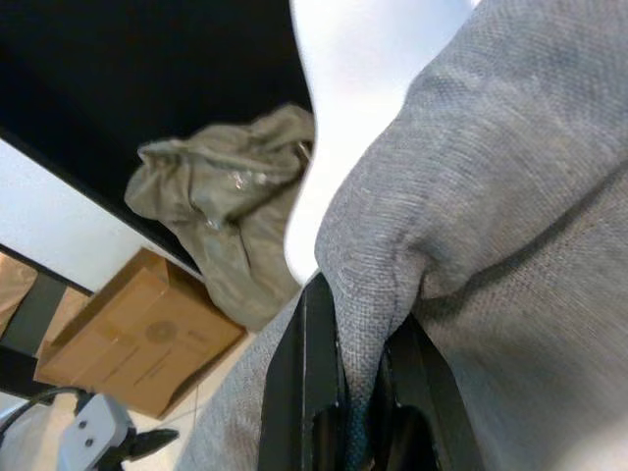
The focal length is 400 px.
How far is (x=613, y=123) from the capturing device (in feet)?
0.24

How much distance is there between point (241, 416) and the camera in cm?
10.3

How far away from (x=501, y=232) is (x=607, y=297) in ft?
0.14

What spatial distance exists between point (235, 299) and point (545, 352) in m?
1.02

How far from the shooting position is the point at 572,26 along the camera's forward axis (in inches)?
2.89

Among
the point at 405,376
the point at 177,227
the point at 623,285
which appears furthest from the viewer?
the point at 177,227

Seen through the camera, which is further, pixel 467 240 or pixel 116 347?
pixel 116 347

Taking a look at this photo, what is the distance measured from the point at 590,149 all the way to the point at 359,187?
0.04 meters

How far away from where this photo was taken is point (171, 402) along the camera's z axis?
1.31m

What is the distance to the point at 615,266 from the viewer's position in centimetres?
9.5

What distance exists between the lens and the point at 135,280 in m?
1.10

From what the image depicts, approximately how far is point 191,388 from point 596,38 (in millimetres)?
1445

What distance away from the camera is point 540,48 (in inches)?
2.97

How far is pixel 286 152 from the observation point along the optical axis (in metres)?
1.02

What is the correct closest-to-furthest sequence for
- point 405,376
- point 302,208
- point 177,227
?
point 405,376, point 302,208, point 177,227

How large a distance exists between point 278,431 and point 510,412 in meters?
0.08

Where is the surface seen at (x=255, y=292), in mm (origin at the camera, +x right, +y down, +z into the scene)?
(-158, 162, 1057)

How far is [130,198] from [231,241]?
0.28 metres

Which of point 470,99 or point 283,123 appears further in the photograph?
point 283,123

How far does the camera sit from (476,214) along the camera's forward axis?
0.234 ft

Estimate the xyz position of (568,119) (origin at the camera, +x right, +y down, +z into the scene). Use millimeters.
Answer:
(47, -21, 74)

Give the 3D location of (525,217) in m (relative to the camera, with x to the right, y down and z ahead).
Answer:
(0.041, -0.003, 0.077)

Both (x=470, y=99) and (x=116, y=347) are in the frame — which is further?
(x=116, y=347)
